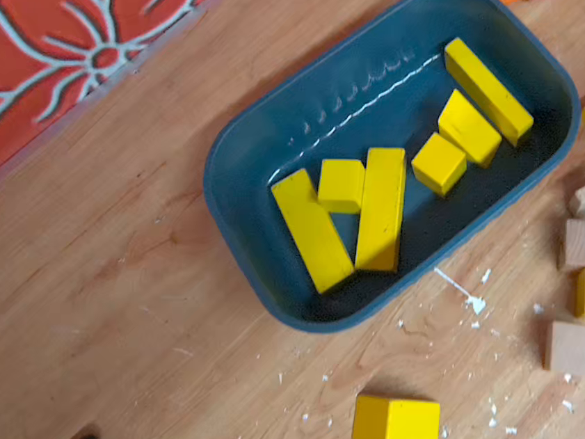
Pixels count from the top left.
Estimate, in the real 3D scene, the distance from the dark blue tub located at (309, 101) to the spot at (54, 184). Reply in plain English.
A string stretched from the dark blue tub located at (309, 101) to the spot at (54, 184) would measure 239 mm.

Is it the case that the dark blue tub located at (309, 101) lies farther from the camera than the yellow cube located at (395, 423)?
yes

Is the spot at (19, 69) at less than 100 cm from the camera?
yes

